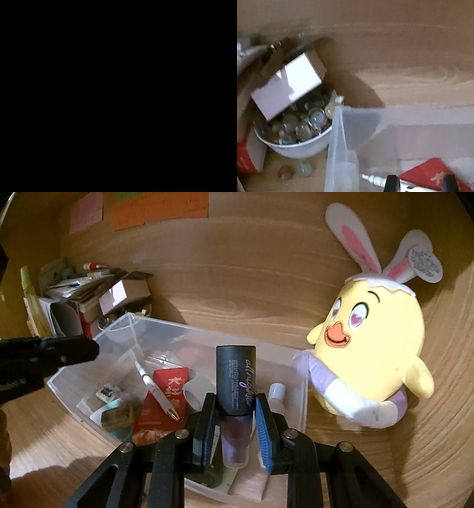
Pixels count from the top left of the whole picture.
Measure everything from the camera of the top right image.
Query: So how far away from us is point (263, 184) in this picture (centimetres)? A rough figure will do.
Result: Around 23 cm.
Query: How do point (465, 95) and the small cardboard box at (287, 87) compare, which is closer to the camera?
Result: The small cardboard box at (287, 87), it seems.
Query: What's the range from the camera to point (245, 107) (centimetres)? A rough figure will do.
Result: I'd say 21 cm.
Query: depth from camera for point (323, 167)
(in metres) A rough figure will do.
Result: Looks like 0.25 m.
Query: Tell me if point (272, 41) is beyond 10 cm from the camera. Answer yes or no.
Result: yes
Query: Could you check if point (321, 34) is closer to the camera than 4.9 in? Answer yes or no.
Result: no
